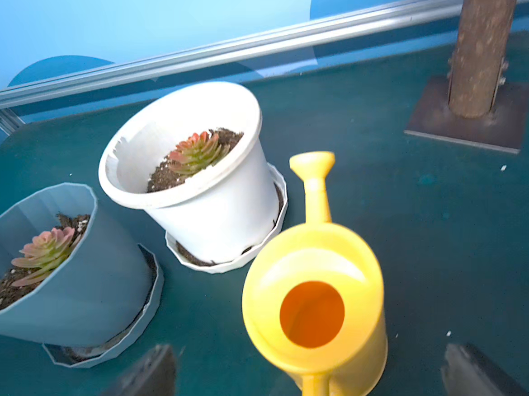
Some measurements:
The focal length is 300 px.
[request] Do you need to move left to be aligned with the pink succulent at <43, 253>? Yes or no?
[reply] yes
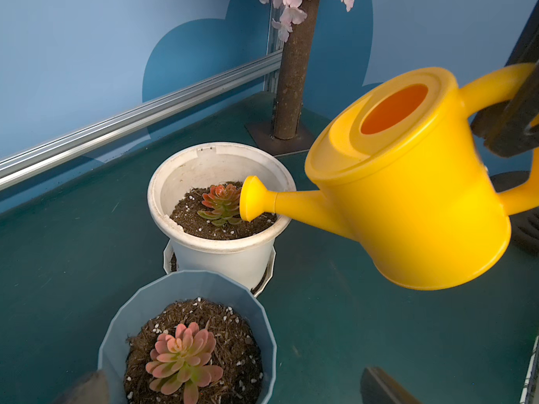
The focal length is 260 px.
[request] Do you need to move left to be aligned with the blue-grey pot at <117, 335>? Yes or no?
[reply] yes
